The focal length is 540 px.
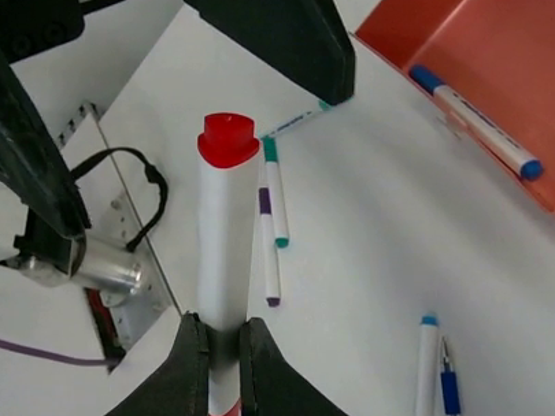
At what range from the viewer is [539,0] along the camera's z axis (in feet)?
1.166

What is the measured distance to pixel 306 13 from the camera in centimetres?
11.8

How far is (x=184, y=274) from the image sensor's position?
589 millimetres

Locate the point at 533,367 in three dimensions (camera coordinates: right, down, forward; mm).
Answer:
(166, 104, 353)

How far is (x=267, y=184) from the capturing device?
549mm

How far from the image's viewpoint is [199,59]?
0.698 m

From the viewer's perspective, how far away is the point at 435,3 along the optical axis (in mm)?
384

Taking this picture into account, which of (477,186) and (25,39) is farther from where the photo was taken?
(477,186)

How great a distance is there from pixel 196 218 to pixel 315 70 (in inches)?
20.00

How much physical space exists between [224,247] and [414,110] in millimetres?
390

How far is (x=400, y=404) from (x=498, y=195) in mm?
170

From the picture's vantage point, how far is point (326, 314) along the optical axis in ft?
1.512

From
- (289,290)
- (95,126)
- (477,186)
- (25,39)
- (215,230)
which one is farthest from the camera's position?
(95,126)

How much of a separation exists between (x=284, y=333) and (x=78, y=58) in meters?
0.582

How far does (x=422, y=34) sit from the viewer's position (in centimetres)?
39.8

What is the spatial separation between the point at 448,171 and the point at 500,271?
3.60 inches

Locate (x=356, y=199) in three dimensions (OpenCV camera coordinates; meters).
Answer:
(0.069, -0.007, 0.481)

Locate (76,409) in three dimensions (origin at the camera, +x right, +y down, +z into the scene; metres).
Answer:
(-0.248, 0.249, 0.629)

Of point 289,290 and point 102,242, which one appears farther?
point 102,242

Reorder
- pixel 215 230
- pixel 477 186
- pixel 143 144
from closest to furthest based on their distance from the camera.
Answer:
1. pixel 215 230
2. pixel 477 186
3. pixel 143 144

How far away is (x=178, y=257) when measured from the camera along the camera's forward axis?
604 millimetres

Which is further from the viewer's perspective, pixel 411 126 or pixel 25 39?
pixel 411 126

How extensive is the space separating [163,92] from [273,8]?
0.630 meters
